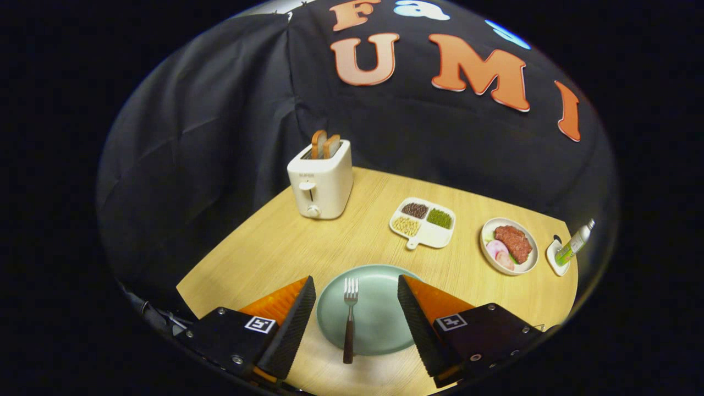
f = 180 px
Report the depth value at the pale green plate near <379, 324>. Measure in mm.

244 mm

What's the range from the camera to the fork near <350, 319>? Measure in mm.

251 mm

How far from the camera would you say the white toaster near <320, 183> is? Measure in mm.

386 mm

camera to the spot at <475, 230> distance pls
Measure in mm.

427 mm

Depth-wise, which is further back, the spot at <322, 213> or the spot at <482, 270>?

the spot at <322, 213>

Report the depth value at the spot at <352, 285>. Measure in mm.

309 mm

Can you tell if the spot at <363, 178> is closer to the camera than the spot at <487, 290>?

no

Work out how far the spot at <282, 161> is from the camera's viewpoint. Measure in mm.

844 mm

